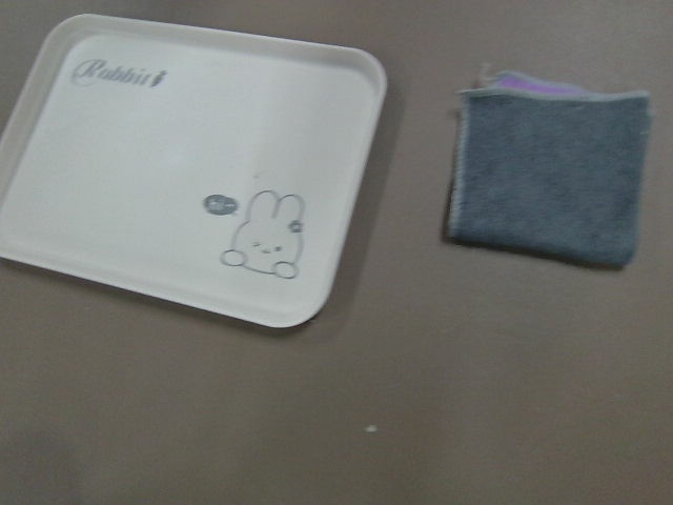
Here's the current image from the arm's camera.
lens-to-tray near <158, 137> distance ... 39.9 cm
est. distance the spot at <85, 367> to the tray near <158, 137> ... 18.8 cm
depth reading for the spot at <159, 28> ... 41.7 cm
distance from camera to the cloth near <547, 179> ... 33.6 cm
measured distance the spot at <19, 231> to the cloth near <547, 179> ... 41.0 cm
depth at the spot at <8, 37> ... 44.9 cm
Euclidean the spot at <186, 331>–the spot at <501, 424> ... 22.6 cm
